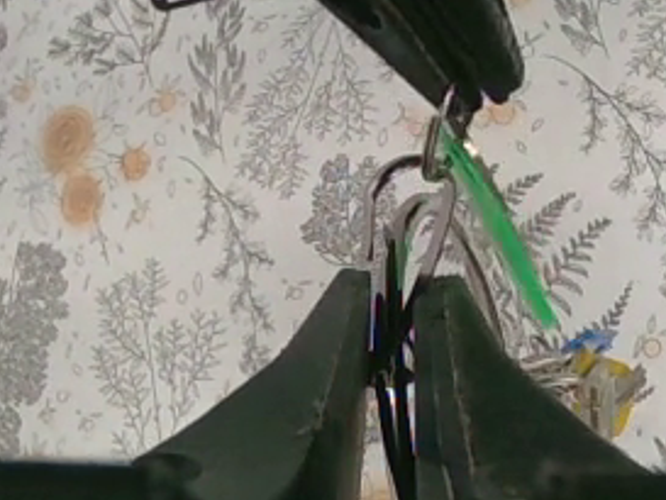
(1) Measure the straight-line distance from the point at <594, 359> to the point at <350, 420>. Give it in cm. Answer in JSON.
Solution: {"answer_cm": 31.5}
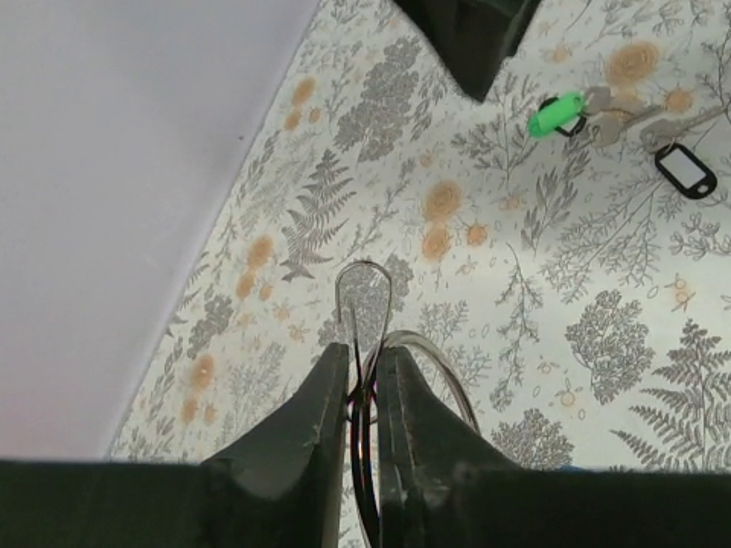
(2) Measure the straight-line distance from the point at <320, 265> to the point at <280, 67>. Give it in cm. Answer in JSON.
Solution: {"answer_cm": 34.8}
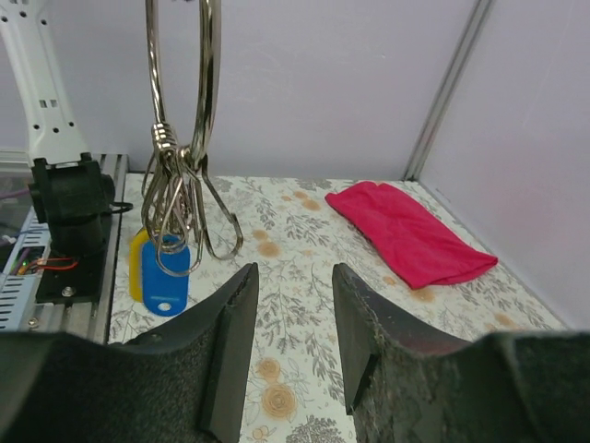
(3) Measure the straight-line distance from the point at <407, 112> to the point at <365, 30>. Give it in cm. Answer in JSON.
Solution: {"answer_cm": 23.4}
